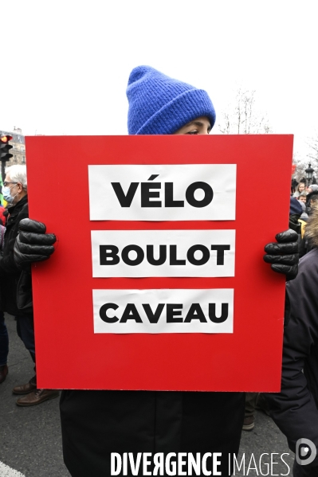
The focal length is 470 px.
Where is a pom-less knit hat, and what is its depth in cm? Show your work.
Pixel: (163, 103)
Edges: (127, 96), (214, 111)
Apparent size = √((214 - 127)² + (111 - 96)²) = 88 px
Real size ≈ 20.8 cm
Distance = focal length · real size / apparent size = 470 · 20.8 / 88 = 111.1 cm
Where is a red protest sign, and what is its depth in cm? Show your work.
Pixel: (160, 262)
Edges: (151, 389), (167, 138)
Apparent size = √((167 - 151)² + (389 - 138)²) = 252 px
Real size ≈ 53.0 cm
Distance = focal length · real size / apparent size = 470 · 53.0 / 252 = 98.8 cm
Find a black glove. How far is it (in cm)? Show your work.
Pixel: (284, 254)
Edges: (284, 232), (288, 279)
Apparent size = √((288 - 284)² + (279 - 232)²) = 47 px
Real size ≈ 9.8 cm
Distance = focal length · real size / apparent size = 470 · 9.8 / 47 = 98.0 cm
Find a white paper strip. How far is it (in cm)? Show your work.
Pixel: (162, 193)
Edges: (90, 193), (235, 191)
Apparent size = √((235 - 90)² + (193 - 191)²) = 145 px
Real size ≈ 30.0 cm
Distance = focal length · real size / apparent size = 470 · 30.0 / 145 = 97.2 cm
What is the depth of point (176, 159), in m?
0.966
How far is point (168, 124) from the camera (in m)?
1.088
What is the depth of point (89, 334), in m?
1.020
